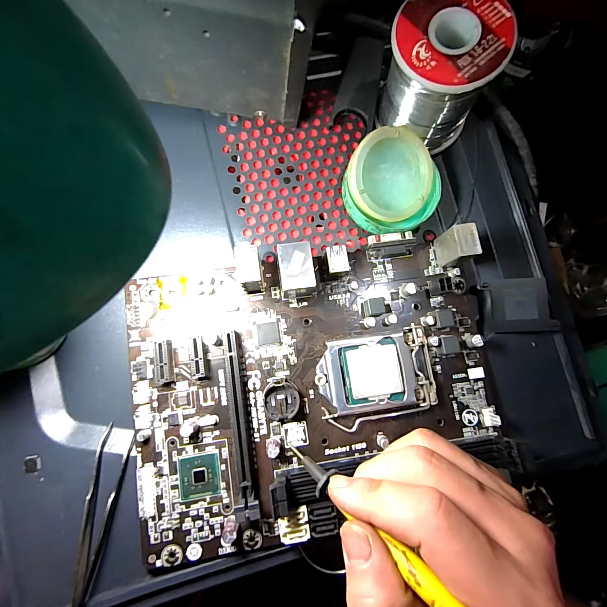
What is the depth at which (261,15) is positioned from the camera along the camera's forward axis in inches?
5.49

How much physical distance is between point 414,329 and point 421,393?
4.1 cm

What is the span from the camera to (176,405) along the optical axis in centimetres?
19.3

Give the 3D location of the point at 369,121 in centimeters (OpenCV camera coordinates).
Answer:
(4.6, -12.8, 22.4)

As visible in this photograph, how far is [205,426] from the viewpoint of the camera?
0.191 metres

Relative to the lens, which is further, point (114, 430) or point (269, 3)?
point (114, 430)

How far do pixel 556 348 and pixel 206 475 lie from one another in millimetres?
244

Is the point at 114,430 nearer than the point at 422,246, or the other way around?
the point at 114,430

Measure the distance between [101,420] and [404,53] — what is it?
27.0cm

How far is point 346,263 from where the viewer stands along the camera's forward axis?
0.660 ft

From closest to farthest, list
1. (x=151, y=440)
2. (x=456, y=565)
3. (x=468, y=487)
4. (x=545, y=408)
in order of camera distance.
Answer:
1. (x=456, y=565)
2. (x=468, y=487)
3. (x=151, y=440)
4. (x=545, y=408)

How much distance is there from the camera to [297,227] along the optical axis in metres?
0.221

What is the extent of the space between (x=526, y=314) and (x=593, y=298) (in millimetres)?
498

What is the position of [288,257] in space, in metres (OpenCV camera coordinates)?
(-0.009, -0.026, 0.184)

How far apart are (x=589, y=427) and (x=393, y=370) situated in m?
0.138

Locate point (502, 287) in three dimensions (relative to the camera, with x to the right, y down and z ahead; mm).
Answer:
(136, -11, 218)

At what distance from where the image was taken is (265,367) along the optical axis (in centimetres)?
20.2

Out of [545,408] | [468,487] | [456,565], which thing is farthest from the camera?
[545,408]

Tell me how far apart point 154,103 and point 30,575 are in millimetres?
288

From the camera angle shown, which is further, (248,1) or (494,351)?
(494,351)

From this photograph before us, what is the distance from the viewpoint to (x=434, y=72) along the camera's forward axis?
0.166 metres

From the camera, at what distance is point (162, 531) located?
0.180 meters

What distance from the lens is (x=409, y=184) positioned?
223mm
